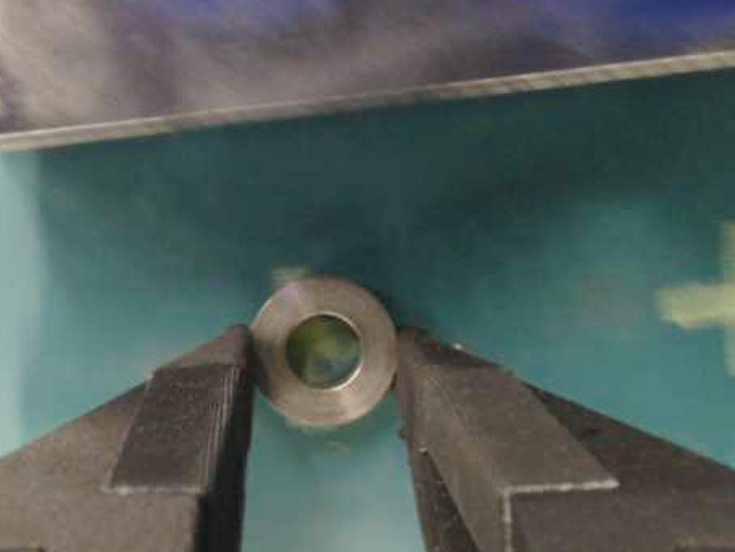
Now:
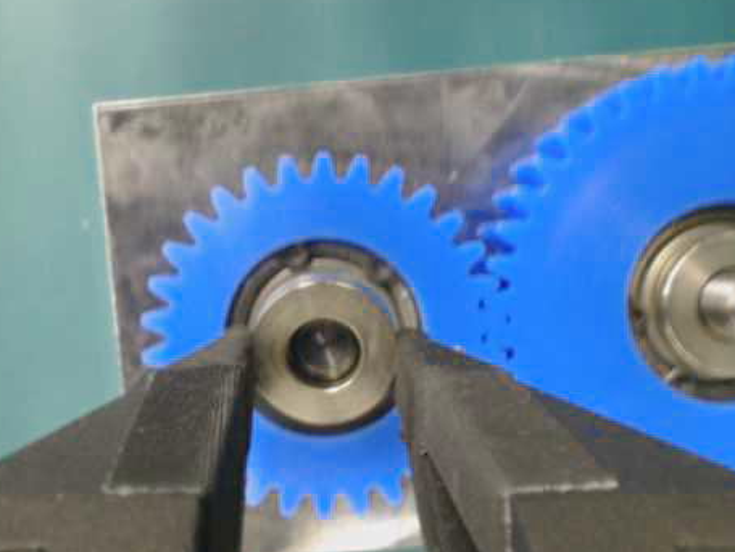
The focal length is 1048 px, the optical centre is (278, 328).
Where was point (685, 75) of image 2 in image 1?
out of view
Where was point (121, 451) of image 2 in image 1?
on the gripper
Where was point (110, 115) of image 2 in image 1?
out of view
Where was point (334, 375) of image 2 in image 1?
moved
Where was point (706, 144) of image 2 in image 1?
out of view
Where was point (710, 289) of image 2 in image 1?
out of view
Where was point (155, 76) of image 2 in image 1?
out of view
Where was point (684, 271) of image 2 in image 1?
out of view
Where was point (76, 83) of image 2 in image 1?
out of view
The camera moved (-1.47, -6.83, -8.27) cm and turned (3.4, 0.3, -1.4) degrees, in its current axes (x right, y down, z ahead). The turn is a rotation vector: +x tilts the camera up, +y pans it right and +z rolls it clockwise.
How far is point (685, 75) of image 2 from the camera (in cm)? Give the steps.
Match in image 1: out of view, so can't triangulate
Depth ≈ 17.7 cm
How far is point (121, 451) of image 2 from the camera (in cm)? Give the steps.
Match in image 1: it moves with the camera, so can't triangulate
Depth ≈ 10.1 cm
